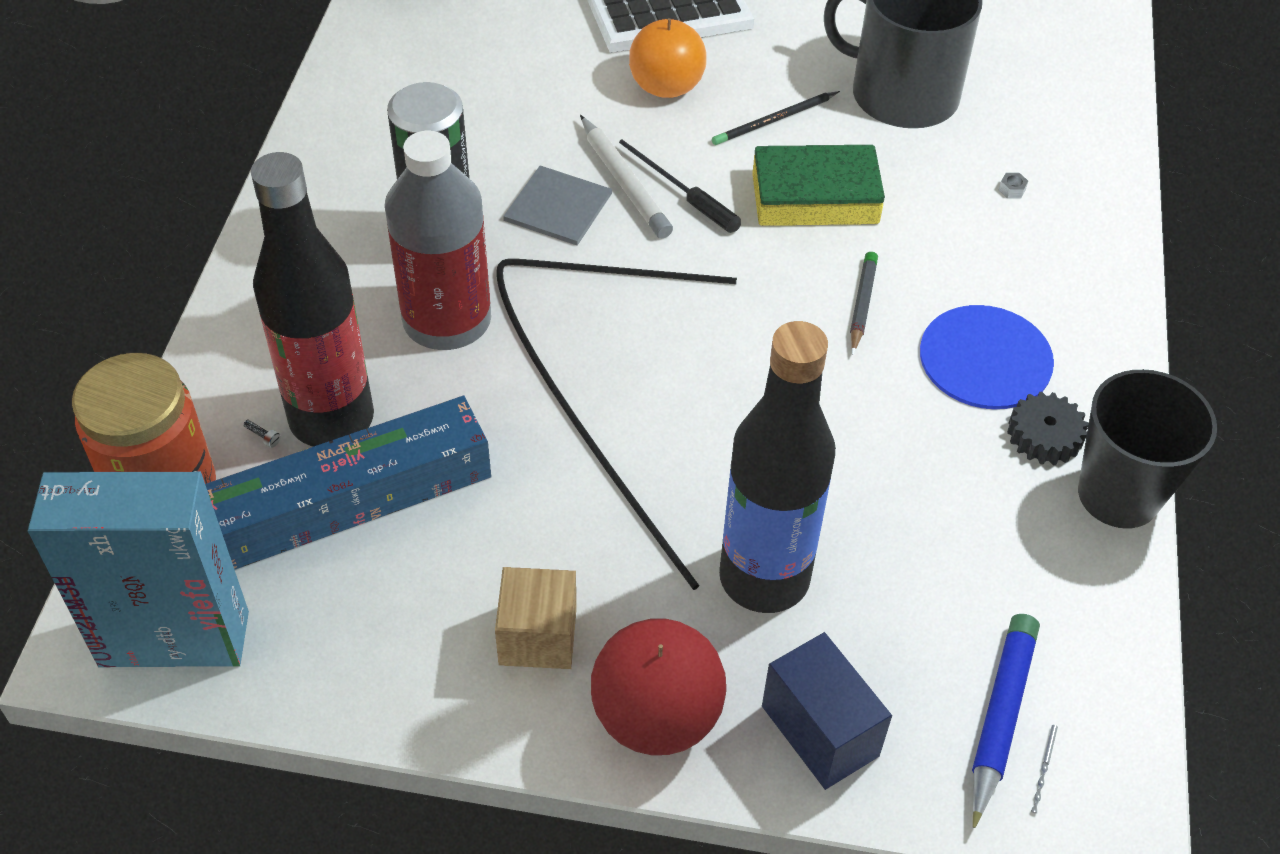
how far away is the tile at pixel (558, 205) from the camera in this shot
about 122.2 centimeters
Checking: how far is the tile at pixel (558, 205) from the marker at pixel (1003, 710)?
about 52.5 centimeters
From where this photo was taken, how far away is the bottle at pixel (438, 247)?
about 105.2 centimeters
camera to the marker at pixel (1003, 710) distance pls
about 94.5 centimeters
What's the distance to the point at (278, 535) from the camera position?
about 101.0 centimeters
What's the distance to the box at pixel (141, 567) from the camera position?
about 88.2 centimeters
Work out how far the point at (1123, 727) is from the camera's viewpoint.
about 96.0 centimeters
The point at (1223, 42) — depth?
about 252.7 centimeters
